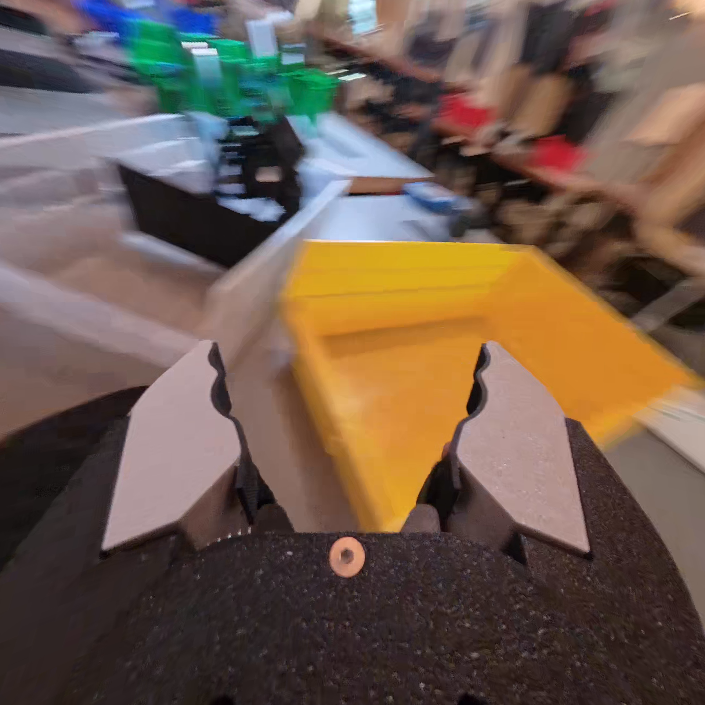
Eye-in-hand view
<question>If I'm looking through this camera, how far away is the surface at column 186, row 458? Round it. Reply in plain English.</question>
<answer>Somewhere near 0.07 meters.</answer>
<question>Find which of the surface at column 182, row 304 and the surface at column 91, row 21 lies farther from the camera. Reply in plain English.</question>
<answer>That's the surface at column 91, row 21.</answer>
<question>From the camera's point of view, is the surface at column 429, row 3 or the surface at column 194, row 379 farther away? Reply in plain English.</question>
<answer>The surface at column 429, row 3 is the more distant one.</answer>
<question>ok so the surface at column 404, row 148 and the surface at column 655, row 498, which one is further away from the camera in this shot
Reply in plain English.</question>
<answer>The surface at column 404, row 148 is farther.</answer>
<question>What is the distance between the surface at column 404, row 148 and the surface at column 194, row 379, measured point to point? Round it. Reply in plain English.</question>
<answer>They're about 3.00 meters apart.</answer>
